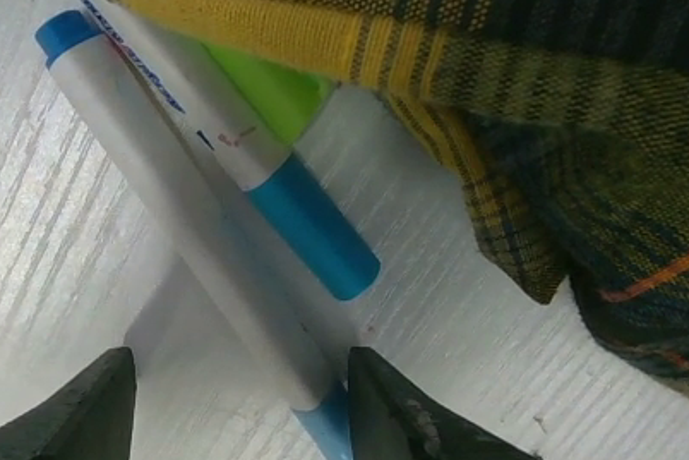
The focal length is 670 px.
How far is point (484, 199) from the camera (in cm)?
10.5
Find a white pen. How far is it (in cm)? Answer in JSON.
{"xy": [103, 88], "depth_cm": 12.4}
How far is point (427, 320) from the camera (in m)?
0.145
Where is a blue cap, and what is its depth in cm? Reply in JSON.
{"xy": [69, 28], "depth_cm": 12.2}
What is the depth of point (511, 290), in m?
0.143
